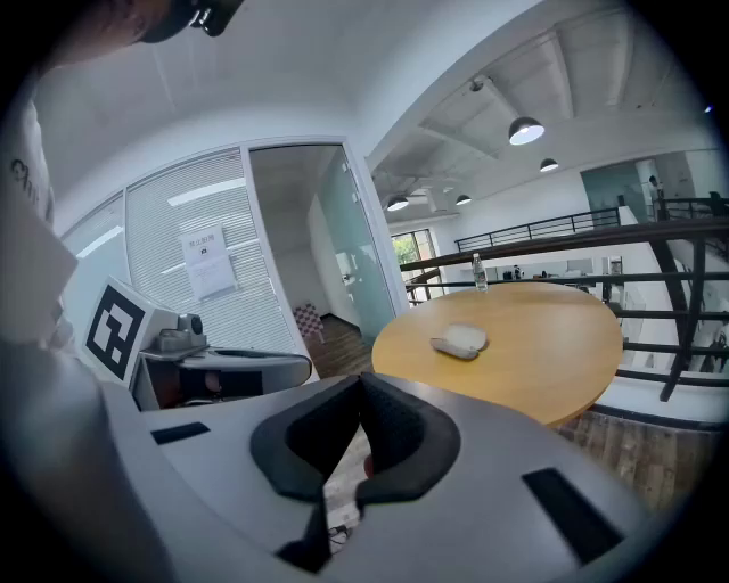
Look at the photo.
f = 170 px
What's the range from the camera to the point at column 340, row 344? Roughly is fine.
Approx. 2.6 metres.

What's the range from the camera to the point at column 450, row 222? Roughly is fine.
Approx. 6.5 metres.

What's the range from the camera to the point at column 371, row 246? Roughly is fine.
Approx. 1.5 metres.

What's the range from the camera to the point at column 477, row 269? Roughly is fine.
Approx. 0.9 metres.

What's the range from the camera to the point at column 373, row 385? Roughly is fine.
Approx. 0.1 metres.

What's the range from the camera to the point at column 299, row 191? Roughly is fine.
Approx. 3.3 metres.

